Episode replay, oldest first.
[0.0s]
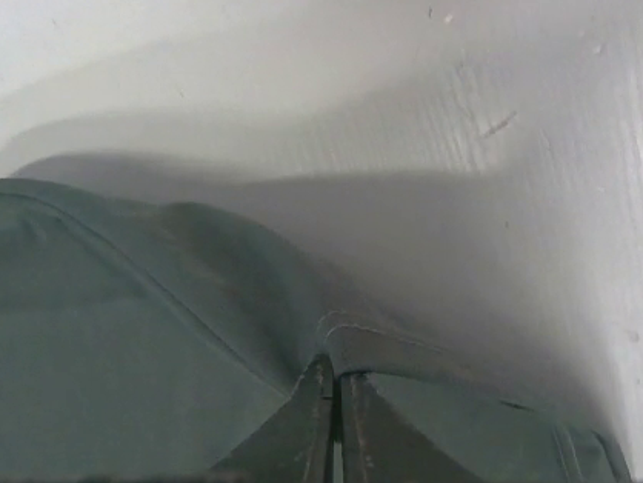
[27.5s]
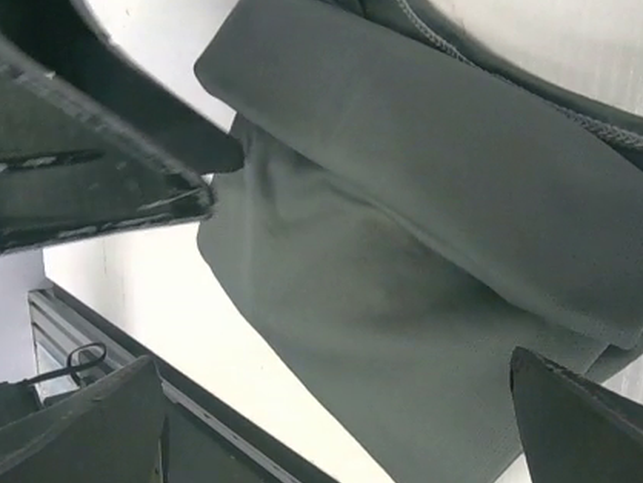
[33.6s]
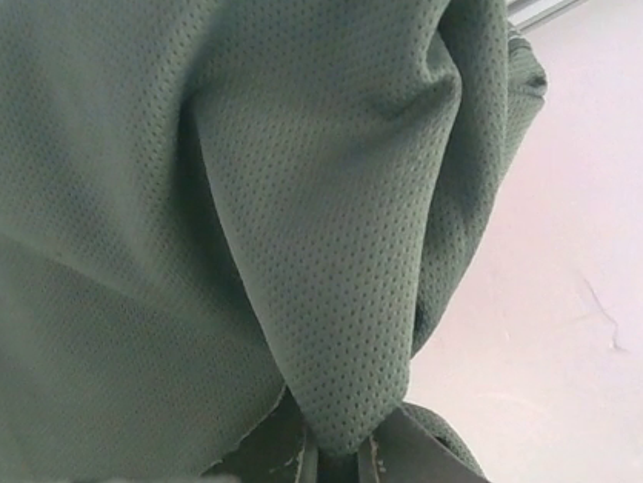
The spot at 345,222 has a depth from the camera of 0.096 m.
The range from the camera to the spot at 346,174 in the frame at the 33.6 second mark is 0.101 m.
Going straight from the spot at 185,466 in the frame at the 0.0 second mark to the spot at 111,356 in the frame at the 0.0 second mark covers 0.073 m.
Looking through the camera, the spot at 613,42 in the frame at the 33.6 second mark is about 0.472 m away.
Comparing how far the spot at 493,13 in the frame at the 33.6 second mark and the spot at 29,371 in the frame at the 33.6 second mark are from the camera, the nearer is the spot at 493,13 in the frame at the 33.6 second mark.
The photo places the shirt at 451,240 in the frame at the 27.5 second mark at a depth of 0.225 m.
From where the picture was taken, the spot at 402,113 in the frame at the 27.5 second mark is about 0.244 m away.
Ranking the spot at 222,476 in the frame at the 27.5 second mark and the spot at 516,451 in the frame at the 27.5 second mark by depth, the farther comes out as the spot at 222,476 in the frame at the 27.5 second mark.
